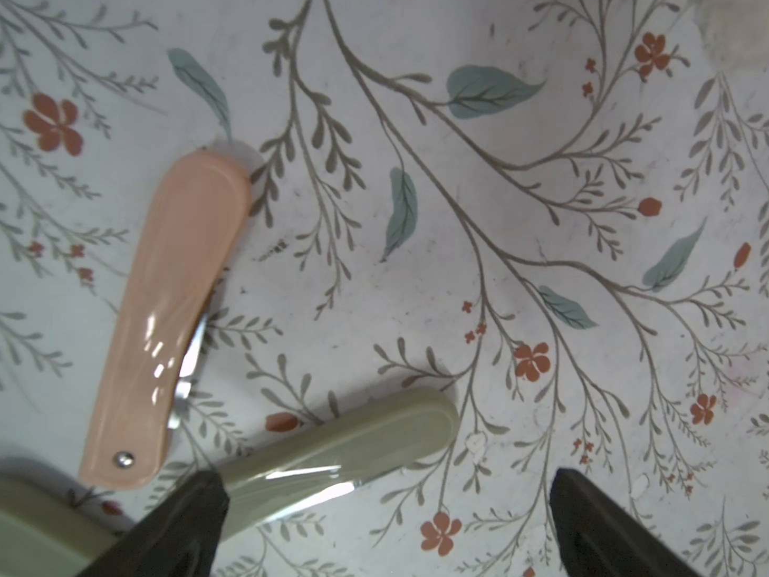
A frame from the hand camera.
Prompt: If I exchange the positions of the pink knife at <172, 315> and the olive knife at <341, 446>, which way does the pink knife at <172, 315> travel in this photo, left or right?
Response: right

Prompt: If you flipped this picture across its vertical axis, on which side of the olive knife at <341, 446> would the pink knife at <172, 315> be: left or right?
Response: right

